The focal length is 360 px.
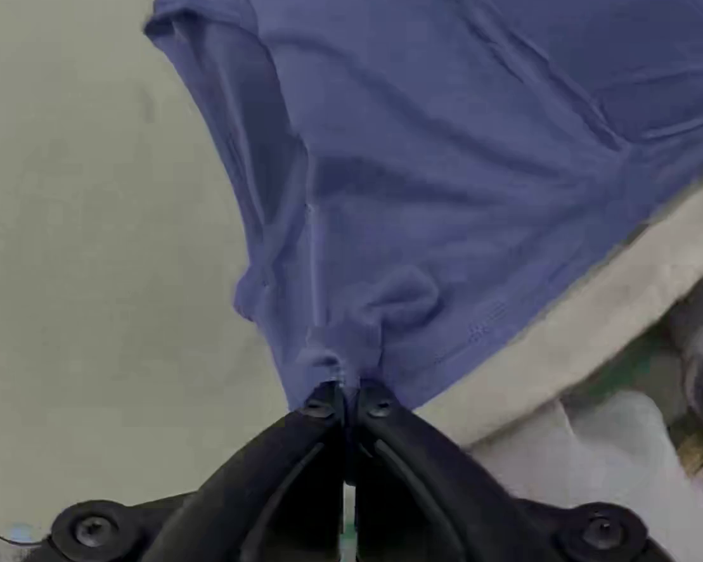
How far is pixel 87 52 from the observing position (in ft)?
0.636

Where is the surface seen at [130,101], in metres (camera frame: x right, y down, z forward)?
(-0.148, -0.114, 0.189)

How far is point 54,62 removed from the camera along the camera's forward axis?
7.78 inches

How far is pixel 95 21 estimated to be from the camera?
0.641ft

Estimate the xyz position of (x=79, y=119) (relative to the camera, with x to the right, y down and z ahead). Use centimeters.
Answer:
(-19.6, -10.8, 19.1)

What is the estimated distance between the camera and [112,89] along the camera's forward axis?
0.190 metres

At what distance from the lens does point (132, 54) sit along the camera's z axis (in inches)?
7.48

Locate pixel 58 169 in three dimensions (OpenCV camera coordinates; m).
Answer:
(-0.208, -0.070, 0.192)

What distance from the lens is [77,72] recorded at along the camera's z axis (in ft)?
0.636

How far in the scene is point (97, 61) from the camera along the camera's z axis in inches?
7.58

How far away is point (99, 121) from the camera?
19.0cm

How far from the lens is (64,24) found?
19.9 cm
